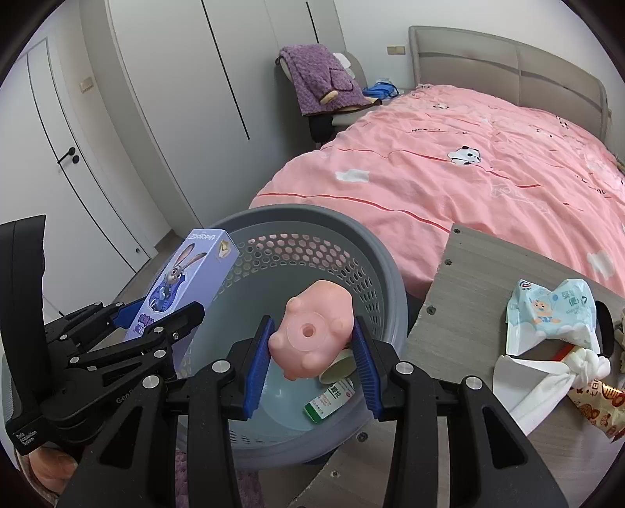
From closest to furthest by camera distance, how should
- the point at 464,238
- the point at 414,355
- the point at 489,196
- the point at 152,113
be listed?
1. the point at 414,355
2. the point at 464,238
3. the point at 489,196
4. the point at 152,113

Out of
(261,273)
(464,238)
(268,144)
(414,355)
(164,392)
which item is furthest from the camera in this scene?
(268,144)

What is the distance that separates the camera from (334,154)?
588mm

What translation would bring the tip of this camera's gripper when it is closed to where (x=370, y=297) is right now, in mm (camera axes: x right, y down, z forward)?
(56, 0, 104)

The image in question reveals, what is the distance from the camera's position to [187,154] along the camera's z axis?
0.98m

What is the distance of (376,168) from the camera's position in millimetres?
477

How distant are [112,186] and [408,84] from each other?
2.49 m

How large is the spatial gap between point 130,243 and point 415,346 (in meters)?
1.77

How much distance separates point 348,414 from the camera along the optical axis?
0.383ft

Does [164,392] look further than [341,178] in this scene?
No

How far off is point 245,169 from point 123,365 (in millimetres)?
1400

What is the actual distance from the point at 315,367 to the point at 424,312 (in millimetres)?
122

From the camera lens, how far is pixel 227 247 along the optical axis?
0.615ft

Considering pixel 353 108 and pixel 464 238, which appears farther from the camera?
pixel 353 108

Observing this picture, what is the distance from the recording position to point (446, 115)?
0.74 metres

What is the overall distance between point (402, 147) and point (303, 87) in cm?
87.5

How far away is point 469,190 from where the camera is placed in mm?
387

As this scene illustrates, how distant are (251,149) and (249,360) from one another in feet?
4.73

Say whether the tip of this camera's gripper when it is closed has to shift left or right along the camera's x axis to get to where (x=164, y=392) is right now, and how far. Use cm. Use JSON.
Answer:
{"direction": "left", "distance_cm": 5.1}

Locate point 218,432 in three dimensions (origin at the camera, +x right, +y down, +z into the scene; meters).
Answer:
(-0.024, 0.044, 0.046)

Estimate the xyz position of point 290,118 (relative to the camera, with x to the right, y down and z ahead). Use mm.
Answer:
(-153, -980, 1433)

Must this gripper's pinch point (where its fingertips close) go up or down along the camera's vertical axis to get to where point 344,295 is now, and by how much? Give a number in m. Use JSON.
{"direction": "up", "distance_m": 0.021}

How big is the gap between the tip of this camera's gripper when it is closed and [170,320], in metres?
0.10

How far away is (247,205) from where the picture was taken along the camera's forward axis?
1420mm

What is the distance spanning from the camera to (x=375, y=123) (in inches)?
27.63

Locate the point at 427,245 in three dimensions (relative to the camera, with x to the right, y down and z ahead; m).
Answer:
(0.178, -0.025, 0.342)

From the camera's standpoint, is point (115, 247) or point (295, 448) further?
point (115, 247)
